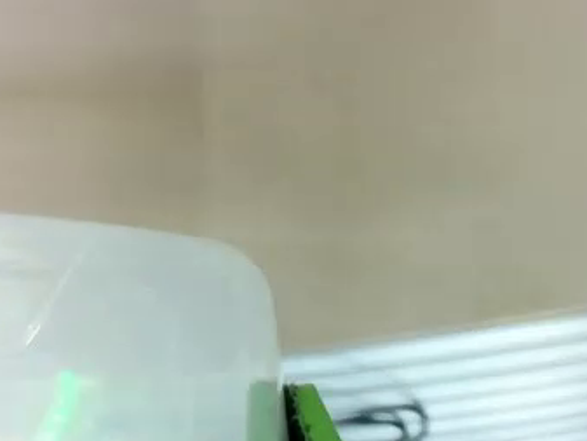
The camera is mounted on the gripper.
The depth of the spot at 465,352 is 50.4 cm.
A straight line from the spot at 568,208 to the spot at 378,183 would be 7.5 cm long.
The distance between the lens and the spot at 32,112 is 21.1 cm.
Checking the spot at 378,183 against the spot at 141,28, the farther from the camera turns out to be the spot at 378,183.
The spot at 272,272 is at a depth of 25.9 cm.
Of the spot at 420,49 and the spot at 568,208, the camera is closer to the spot at 420,49.
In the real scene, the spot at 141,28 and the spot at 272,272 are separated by 11.4 cm, point to point.
